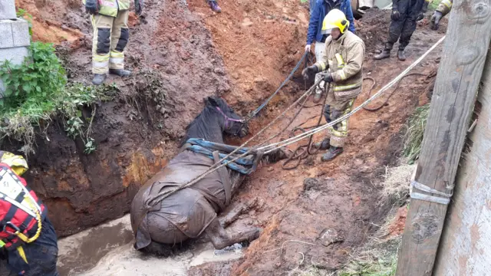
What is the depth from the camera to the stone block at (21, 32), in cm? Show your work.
Opposite edges: (19, 18), (22, 46)
True size parallel to the image plane ≈ 32.9 cm
Size in pixels = √((22 − 19)² + (46 − 18)²) = 28 px
Focal length ≈ 400 px
Depth = focal length × true size ÷ size in pixels = 400 × 32.9 ÷ 28 = 470.0 cm
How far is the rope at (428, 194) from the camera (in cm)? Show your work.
Opposite edges: (409, 188), (449, 202)
True size parallel to the image plane ≈ 18.9 cm
Size in pixels = √((449 − 409)² + (202 − 188)²) = 42 px
Depth = focal length × true size ÷ size in pixels = 400 × 18.9 ÷ 42 = 180.0 cm
